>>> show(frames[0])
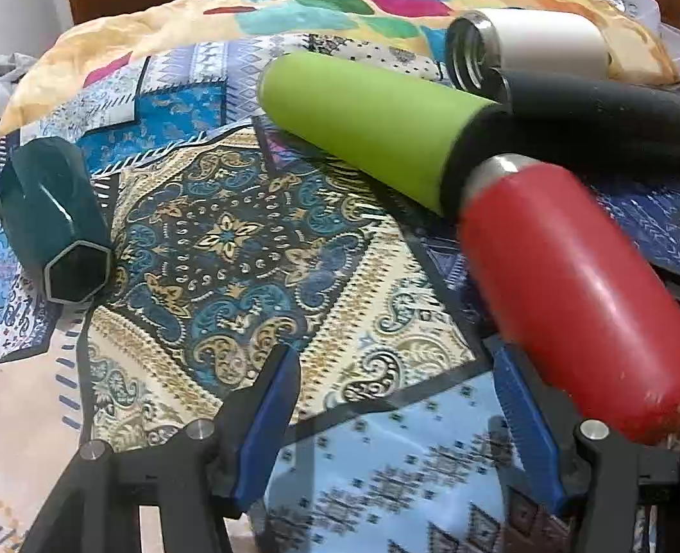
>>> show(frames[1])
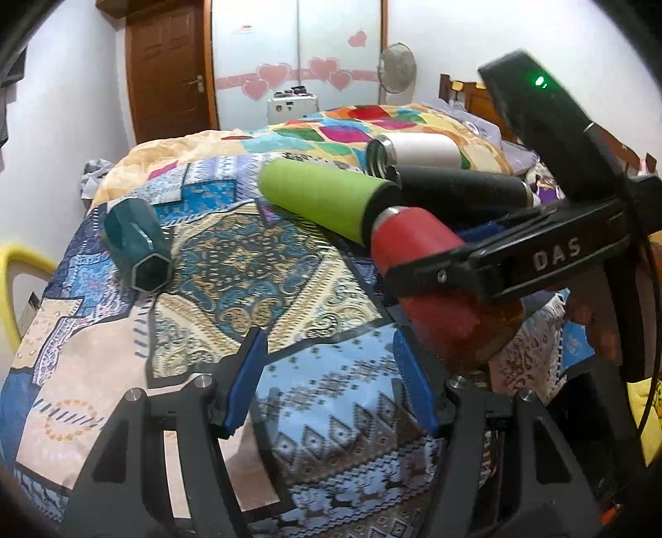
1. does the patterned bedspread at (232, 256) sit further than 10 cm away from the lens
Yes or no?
Yes
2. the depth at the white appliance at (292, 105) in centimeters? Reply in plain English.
Looks like 150.3 cm.
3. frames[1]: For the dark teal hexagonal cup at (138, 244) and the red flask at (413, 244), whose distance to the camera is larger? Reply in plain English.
My answer is the dark teal hexagonal cup.
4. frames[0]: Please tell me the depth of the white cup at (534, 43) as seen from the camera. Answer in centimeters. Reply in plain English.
Roughly 23.2 cm from the viewpoint.
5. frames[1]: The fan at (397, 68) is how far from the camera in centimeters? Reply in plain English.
About 139.7 cm from the camera.
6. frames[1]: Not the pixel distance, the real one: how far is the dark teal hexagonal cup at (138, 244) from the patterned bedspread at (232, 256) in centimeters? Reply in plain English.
Around 9.5 cm, point to point.
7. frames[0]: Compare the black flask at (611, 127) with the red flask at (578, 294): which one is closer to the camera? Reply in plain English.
Closer: the red flask
